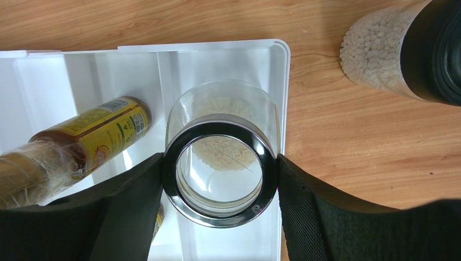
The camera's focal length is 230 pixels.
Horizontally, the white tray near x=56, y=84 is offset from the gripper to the left.
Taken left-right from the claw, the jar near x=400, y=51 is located 10.4 centimeters to the right.
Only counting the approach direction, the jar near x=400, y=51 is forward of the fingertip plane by 3.8 centimeters.
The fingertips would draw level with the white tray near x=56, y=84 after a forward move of 10.3 centimeters.
